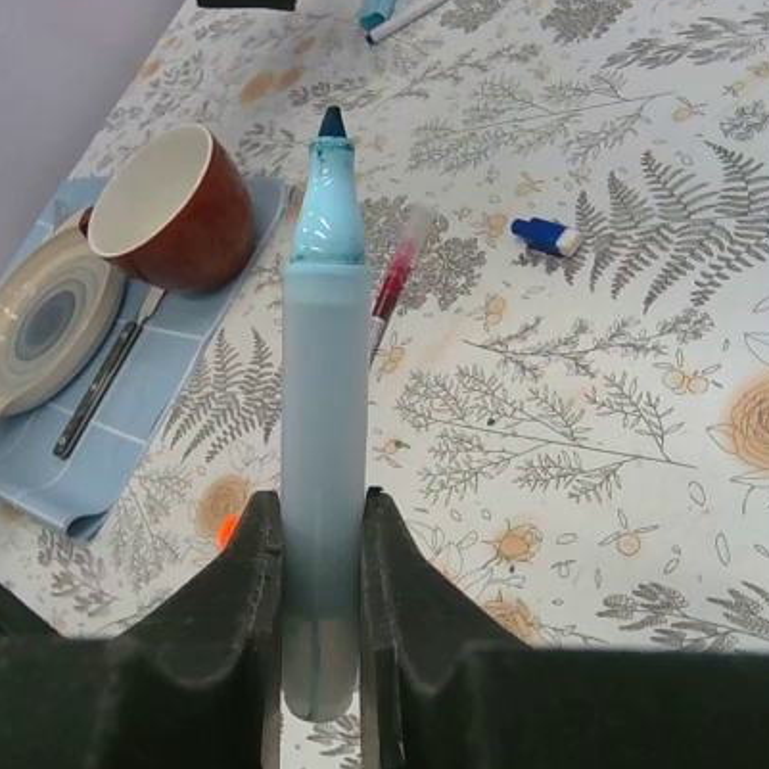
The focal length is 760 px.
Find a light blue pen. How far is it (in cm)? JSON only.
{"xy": [326, 280], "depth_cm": 11.5}
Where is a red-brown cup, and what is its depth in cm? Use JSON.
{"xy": [169, 223], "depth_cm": 46.8}
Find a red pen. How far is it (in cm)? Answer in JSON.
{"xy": [420, 219], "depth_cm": 45.4}
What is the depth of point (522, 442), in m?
0.35
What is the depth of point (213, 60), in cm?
74.0
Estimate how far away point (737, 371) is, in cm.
31.3
